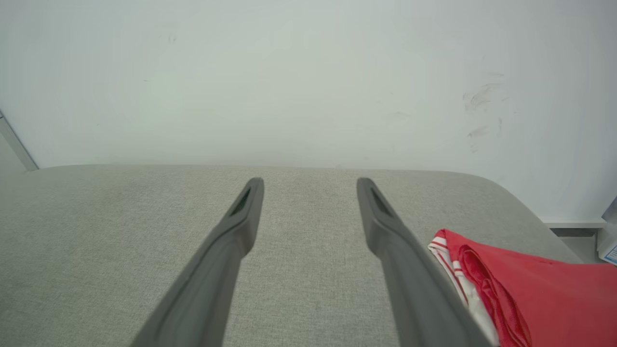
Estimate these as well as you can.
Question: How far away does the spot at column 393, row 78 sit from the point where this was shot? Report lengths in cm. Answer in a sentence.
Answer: The picture puts the spot at column 393, row 78 at a depth of 55.6 cm.

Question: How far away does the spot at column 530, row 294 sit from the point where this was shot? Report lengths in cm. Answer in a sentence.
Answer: The picture puts the spot at column 530, row 294 at a depth of 19.9 cm.

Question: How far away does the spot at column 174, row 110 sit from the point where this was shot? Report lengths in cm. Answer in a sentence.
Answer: The picture puts the spot at column 174, row 110 at a depth of 64.0 cm.

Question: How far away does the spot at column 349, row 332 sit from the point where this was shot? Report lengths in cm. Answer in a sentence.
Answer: The picture puts the spot at column 349, row 332 at a depth of 21.7 cm.

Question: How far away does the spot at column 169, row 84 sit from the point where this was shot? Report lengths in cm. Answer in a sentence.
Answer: The picture puts the spot at column 169, row 84 at a depth of 60.4 cm.

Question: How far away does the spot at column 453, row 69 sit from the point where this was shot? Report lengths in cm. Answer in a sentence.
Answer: The picture puts the spot at column 453, row 69 at a depth of 53.5 cm.

